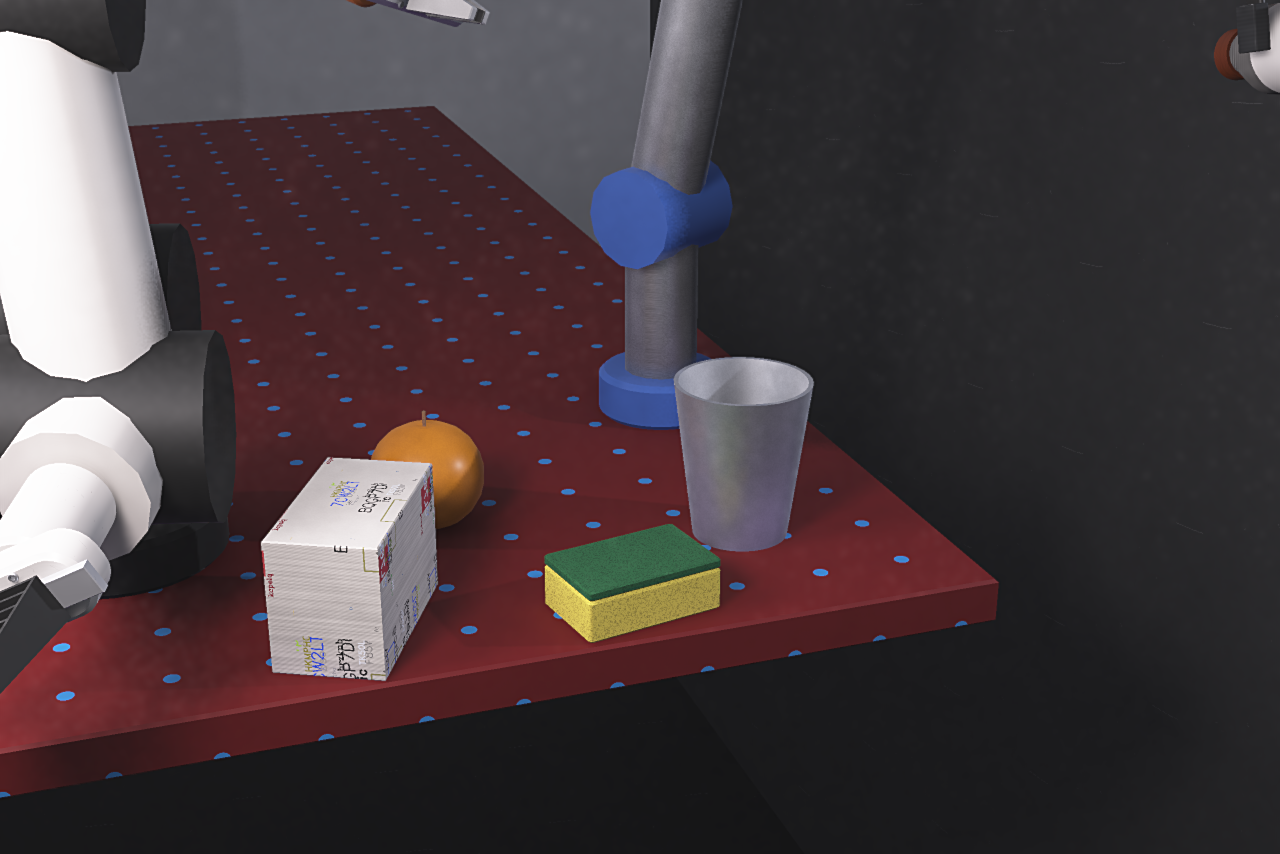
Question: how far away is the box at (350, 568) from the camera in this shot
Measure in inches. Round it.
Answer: 37 inches

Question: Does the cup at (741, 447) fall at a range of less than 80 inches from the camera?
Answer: Yes

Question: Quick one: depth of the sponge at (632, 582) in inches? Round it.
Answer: 39 inches

